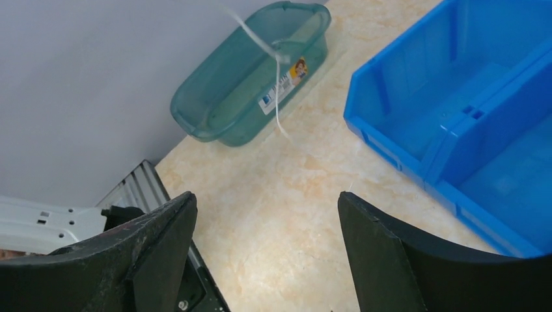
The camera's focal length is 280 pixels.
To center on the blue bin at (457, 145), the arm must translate right.
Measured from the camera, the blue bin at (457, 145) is twenty-eight centimetres away.
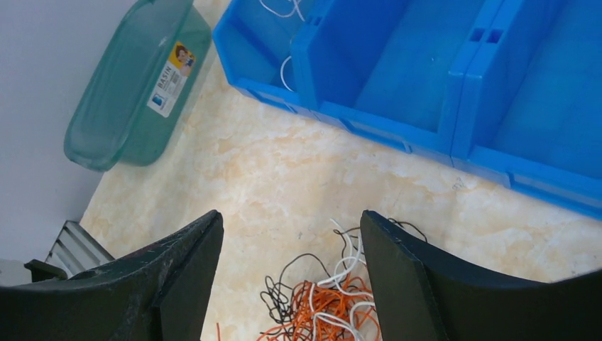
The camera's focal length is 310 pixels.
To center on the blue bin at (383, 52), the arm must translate right.
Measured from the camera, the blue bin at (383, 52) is thirty-seven centimetres away.
